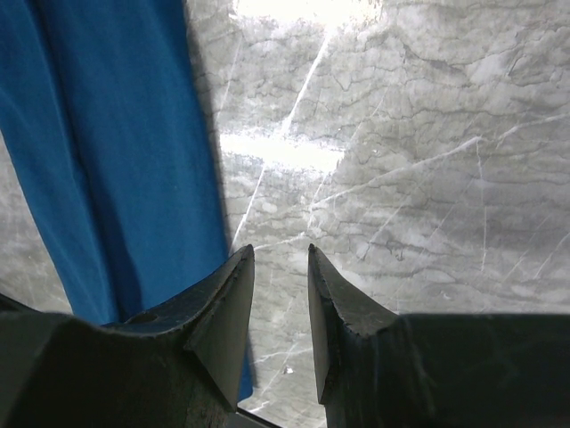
How far is the blue cloth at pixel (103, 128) laterally from where the fingertips are? [mm] Leave out the unit. Count right as positive. Answer: -126
What forward distance along the approach axis separates the fingertips from the blue cloth? [mm] Leave out the unit. Answer: 116
